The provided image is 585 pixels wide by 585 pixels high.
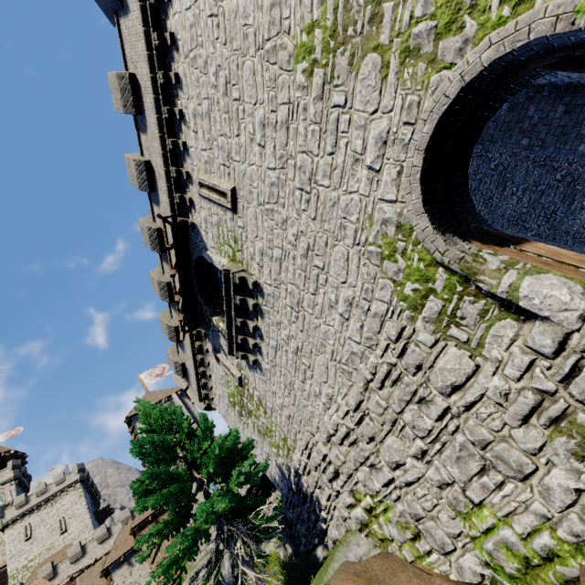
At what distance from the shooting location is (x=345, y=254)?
265 inches

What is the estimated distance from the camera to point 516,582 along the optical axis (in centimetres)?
490

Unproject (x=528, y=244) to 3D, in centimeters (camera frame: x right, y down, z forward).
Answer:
(411, -83, 508)

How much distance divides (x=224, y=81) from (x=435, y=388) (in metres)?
9.23

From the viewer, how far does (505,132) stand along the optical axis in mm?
9922

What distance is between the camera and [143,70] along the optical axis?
10.4 metres

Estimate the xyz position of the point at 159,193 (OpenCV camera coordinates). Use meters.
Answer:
(-5.91, -4.41, 13.01)

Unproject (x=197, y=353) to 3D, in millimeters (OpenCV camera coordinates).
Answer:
(-5382, 3458, 16641)

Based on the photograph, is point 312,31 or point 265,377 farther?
point 265,377

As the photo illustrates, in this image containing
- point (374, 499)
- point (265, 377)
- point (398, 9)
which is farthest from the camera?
point (265, 377)

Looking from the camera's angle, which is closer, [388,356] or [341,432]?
[388,356]

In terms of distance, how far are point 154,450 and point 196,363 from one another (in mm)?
6212

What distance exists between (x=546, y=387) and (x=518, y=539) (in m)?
2.72

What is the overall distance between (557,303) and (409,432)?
3940 mm

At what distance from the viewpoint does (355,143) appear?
224 inches

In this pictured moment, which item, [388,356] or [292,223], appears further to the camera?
[292,223]

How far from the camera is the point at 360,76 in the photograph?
521 cm

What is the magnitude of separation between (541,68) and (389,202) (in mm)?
2806

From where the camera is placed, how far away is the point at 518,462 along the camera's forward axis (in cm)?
462

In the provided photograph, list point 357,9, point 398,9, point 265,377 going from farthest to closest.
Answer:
1. point 265,377
2. point 357,9
3. point 398,9

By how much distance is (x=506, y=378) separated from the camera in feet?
15.6

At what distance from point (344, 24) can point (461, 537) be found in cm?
982

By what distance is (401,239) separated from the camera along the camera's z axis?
5.60 meters
